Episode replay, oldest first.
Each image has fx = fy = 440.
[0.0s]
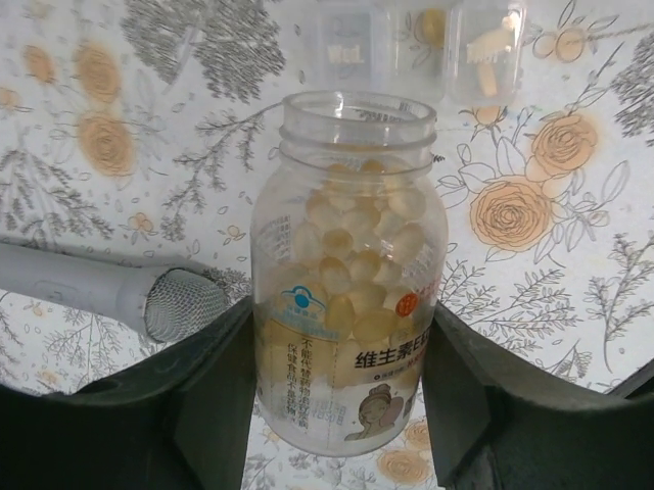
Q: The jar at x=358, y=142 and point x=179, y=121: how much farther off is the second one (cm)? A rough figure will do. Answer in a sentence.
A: Behind the jar at x=358, y=142, at a greater camera distance, sits point x=179, y=121, by 16 centimetres.
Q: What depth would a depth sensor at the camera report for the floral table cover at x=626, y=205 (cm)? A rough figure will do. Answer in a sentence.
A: In camera coordinates, the floral table cover at x=626, y=205 has a depth of 20 centimetres.
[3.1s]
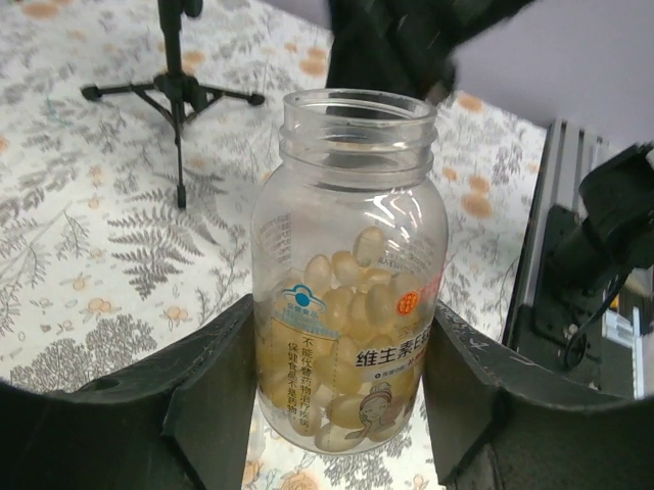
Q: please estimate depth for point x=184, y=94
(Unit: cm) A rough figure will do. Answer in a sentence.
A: The range from the camera to point x=184, y=94 is 44 centimetres.
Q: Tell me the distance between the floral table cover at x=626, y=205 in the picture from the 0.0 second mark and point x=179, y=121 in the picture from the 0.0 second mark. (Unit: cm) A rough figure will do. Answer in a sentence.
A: A string stretched from the floral table cover at x=626, y=205 in the picture from the 0.0 second mark to point x=179, y=121 in the picture from the 0.0 second mark would measure 24 centimetres.
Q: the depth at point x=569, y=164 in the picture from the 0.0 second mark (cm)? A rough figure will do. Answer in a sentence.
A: The camera is separated from point x=569, y=164 in the picture from the 0.0 second mark by 20 centimetres.
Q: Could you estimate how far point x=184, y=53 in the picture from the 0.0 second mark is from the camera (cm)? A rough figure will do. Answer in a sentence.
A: Along the camera's viewing axis, point x=184, y=53 in the picture from the 0.0 second mark is 23 centimetres out.
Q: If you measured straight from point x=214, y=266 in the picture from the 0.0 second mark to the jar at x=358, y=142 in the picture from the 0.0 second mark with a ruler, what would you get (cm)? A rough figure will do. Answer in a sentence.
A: The real-world distance between point x=214, y=266 in the picture from the 0.0 second mark and the jar at x=358, y=142 in the picture from the 0.0 second mark is approximately 22 centimetres.
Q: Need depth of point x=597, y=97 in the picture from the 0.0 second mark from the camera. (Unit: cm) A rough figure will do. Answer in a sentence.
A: The distance between the lens and point x=597, y=97 in the picture from the 0.0 second mark is 19 centimetres.
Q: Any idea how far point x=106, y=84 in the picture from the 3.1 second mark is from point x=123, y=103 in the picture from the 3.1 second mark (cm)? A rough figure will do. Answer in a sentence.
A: From point x=106, y=84 in the picture from the 3.1 second mark to point x=123, y=103 in the picture from the 3.1 second mark it is 4 centimetres.
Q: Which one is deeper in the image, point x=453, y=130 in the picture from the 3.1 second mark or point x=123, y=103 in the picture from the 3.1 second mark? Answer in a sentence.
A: Seen from the camera, of point x=123, y=103 in the picture from the 3.1 second mark and point x=453, y=130 in the picture from the 3.1 second mark the further one is point x=453, y=130 in the picture from the 3.1 second mark.
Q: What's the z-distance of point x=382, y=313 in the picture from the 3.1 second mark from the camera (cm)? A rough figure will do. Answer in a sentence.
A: The image puts point x=382, y=313 in the picture from the 3.1 second mark at a depth of 10 centimetres.
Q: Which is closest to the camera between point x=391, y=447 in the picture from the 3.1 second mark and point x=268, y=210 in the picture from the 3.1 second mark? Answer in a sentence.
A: In the depth comparison of point x=391, y=447 in the picture from the 3.1 second mark and point x=268, y=210 in the picture from the 3.1 second mark, the closer one is point x=268, y=210 in the picture from the 3.1 second mark.
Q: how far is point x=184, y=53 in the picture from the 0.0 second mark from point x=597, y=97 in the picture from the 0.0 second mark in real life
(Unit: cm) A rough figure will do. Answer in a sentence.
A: The distance of point x=597, y=97 in the picture from the 0.0 second mark from point x=184, y=53 in the picture from the 0.0 second mark is about 20 centimetres.
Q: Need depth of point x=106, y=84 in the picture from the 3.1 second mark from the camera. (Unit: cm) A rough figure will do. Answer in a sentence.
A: From where the picture was taken, point x=106, y=84 in the picture from the 3.1 second mark is about 52 centimetres away.
